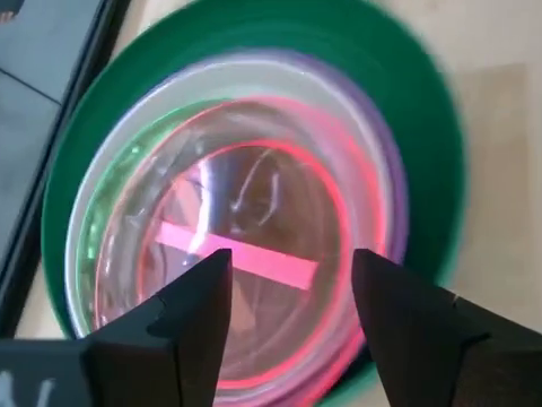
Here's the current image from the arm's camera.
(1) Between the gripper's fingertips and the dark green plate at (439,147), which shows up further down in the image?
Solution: The gripper's fingertips
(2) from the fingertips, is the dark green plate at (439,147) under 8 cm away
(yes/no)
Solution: No
